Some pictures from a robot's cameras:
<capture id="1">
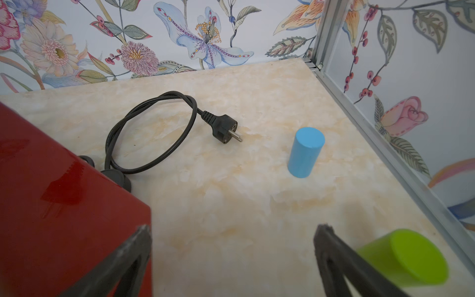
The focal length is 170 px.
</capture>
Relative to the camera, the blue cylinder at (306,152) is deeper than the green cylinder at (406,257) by 0.070 metres.
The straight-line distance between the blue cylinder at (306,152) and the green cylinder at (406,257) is 0.099 metres.
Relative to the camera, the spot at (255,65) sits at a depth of 0.411 metres.
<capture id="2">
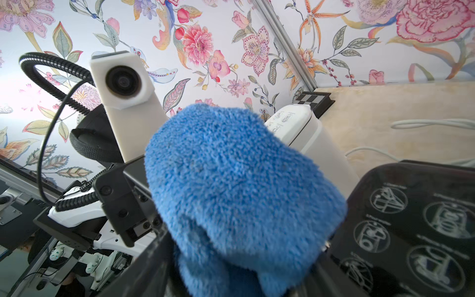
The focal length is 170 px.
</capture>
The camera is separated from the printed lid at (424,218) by 0.115 metres.
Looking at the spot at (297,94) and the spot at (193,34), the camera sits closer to the spot at (193,34).
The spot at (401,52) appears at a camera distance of 0.441 metres.
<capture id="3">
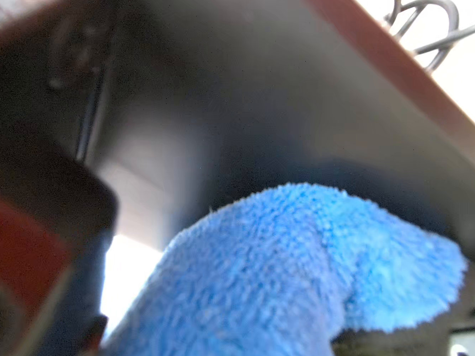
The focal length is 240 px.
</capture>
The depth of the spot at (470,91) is 0.131 metres.
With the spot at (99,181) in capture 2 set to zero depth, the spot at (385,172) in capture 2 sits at 0.030 metres.
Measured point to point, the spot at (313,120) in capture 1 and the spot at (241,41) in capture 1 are 0.271 metres apart.
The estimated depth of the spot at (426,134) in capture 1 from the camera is 0.235 metres.
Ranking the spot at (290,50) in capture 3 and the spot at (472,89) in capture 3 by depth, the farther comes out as the spot at (472,89) in capture 3.
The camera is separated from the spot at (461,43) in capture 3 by 0.149 metres.
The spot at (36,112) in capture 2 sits 0.550 metres from the camera.
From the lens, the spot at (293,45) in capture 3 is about 0.049 metres away.
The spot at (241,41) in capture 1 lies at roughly 0.416 metres from the camera.
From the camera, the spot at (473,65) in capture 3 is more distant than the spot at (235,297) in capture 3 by 0.087 metres.
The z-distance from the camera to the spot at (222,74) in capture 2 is 0.697 metres.
